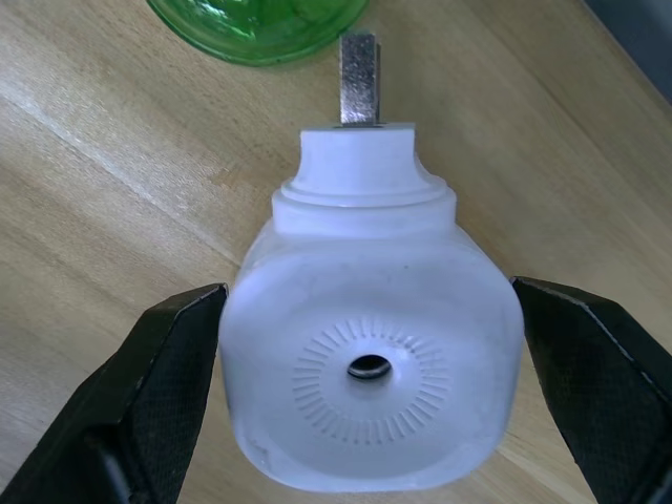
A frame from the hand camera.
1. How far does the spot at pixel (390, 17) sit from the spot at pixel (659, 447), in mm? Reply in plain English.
The direct distance between the spot at pixel (659, 447) and the spot at pixel (390, 17) works out to 93 mm.
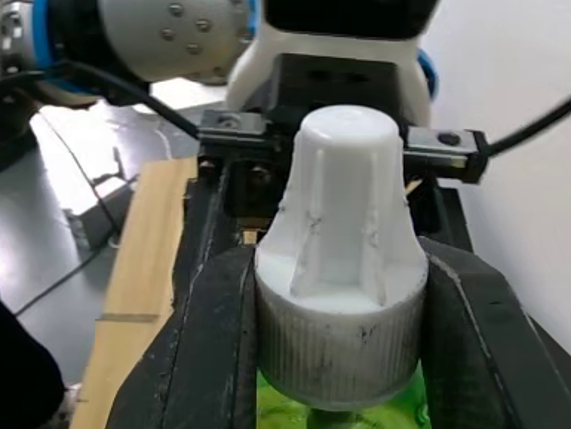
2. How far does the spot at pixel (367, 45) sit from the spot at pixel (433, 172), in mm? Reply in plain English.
The direct distance between the spot at pixel (433, 172) and the spot at pixel (367, 45) works out to 38 mm.
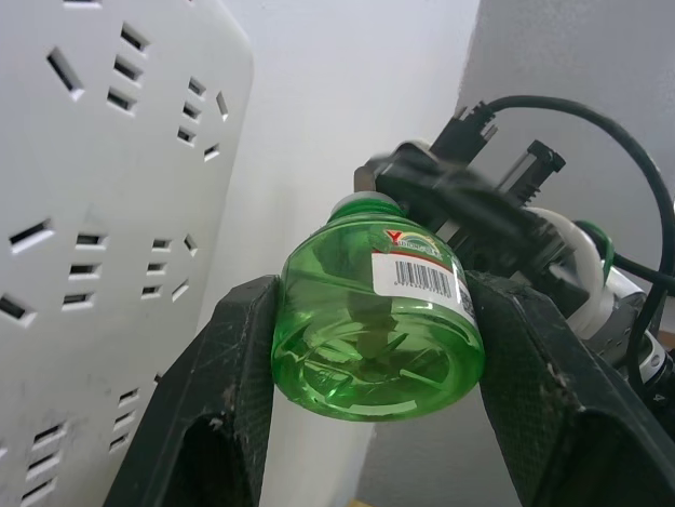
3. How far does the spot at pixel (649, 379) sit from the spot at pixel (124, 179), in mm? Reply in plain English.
The direct distance between the spot at pixel (124, 179) and the spot at pixel (649, 379) works out to 280 mm.
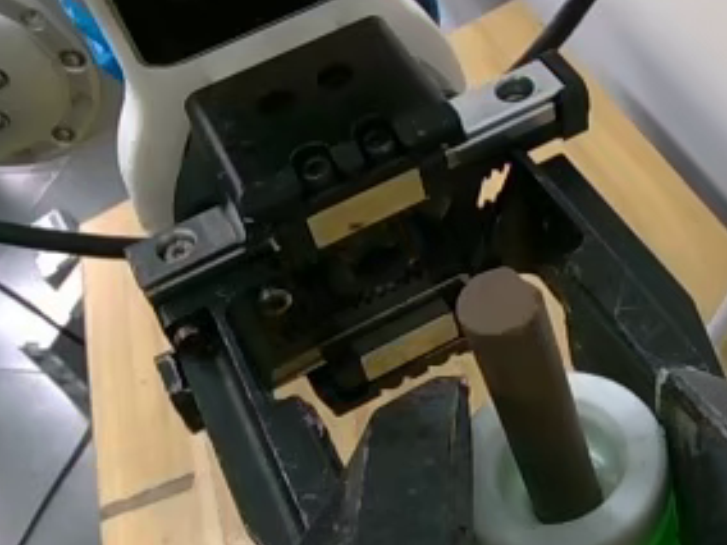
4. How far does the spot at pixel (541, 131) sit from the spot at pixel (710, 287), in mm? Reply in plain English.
The direct distance between the spot at pixel (710, 287) and the spot at pixel (541, 131) works out to 266 mm.
